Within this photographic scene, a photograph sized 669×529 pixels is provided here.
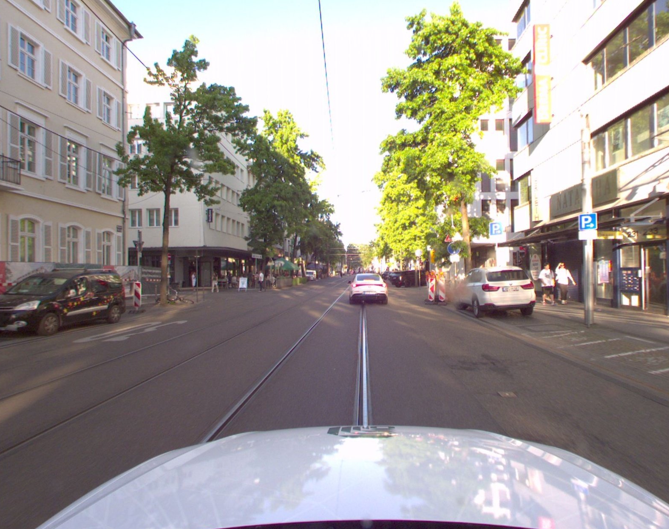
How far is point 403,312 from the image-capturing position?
50.8ft

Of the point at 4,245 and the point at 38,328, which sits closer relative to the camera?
the point at 38,328

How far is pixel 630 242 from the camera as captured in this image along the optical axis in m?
13.8

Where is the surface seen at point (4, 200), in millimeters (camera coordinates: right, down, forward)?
(-12886, -2471, 16973)

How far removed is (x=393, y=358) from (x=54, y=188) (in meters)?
19.2

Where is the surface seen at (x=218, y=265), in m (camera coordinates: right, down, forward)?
(-11.90, 0.15, 43.56)

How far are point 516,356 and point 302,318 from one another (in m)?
7.73

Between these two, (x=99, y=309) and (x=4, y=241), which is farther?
(x=4, y=241)

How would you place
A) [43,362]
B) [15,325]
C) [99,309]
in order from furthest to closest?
[99,309] → [15,325] → [43,362]

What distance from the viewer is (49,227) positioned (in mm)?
19240

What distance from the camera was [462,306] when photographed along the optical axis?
668 inches

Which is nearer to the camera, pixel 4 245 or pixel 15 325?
pixel 15 325

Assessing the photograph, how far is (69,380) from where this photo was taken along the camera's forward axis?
246 inches

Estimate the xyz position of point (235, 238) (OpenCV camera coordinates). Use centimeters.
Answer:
(-1063, -278, 4546)

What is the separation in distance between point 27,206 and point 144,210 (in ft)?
64.3

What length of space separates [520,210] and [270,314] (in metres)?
15.5

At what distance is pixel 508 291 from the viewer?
13211mm

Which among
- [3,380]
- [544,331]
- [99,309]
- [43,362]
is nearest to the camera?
[3,380]

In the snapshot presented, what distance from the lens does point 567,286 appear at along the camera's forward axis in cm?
1700

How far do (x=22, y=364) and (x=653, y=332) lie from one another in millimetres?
13040

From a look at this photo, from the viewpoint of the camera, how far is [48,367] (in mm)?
7268

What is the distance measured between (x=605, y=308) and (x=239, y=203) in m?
39.9

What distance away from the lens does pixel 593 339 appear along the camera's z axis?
28.8 ft
